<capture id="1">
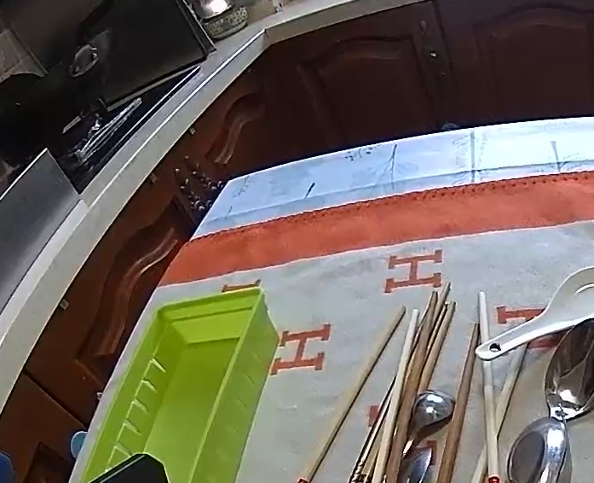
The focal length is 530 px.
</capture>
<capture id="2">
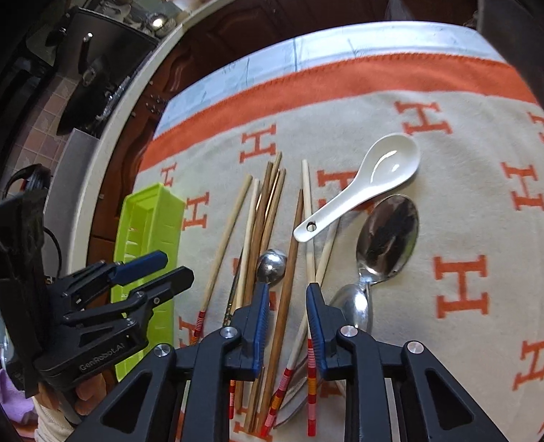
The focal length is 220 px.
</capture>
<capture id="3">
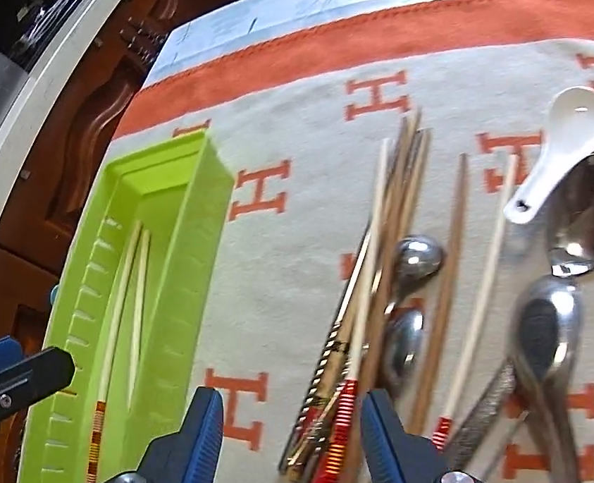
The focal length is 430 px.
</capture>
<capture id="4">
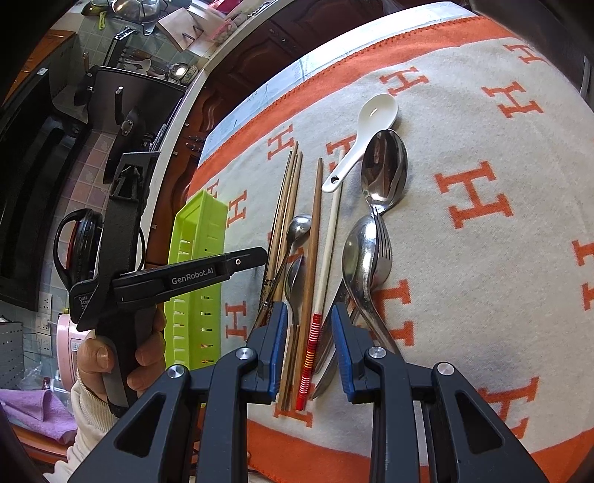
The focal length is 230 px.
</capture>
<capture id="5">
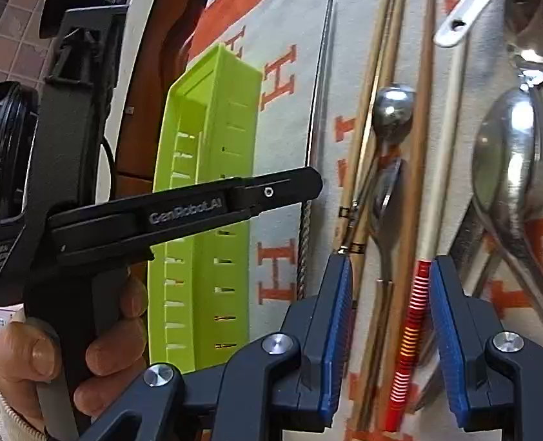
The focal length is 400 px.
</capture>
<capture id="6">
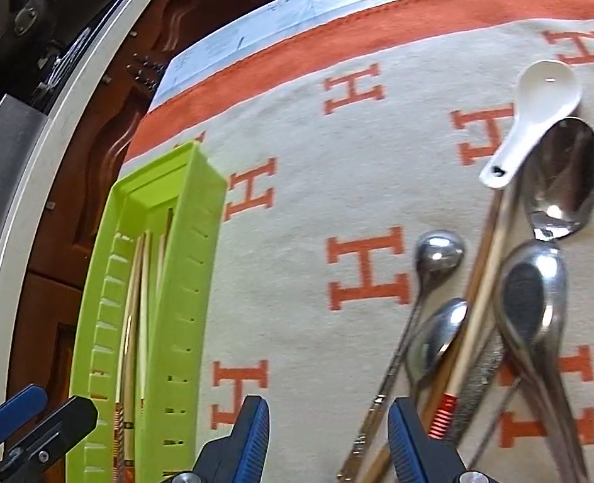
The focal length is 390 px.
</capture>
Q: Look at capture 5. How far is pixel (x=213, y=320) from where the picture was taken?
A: Around 28.0cm.
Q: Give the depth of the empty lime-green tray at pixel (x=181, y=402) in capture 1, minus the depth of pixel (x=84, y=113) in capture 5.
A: 27.6cm.
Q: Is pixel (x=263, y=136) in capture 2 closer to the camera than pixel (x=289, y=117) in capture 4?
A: Yes.
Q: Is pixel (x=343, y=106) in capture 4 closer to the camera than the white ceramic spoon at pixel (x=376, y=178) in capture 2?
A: No.
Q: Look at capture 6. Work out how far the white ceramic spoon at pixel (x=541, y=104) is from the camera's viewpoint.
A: Around 18.4cm.
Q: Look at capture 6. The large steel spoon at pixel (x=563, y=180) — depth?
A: Around 15.4cm.
